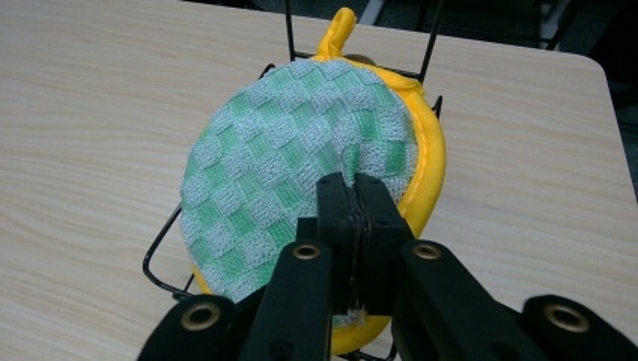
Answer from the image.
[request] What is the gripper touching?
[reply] The closed gripper tips appear to be touching or pinching the green and grey woven pad.
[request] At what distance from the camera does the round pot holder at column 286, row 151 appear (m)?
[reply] The camera is 0.122 meters from the round pot holder at column 286, row 151.
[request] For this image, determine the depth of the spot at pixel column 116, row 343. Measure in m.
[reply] 0.211 meters from the camera.
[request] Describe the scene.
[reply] A round, green and light grey woven pad with yellow edging and a loop rests on a black wire stand. The stand is on a light wood-grain table, and a black gripper reaches in from the bottom of the view. The area beyond the table is dark.
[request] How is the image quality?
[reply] The picture is somewhat soft and low in resolution, but the main objects are clear under even indoor light.
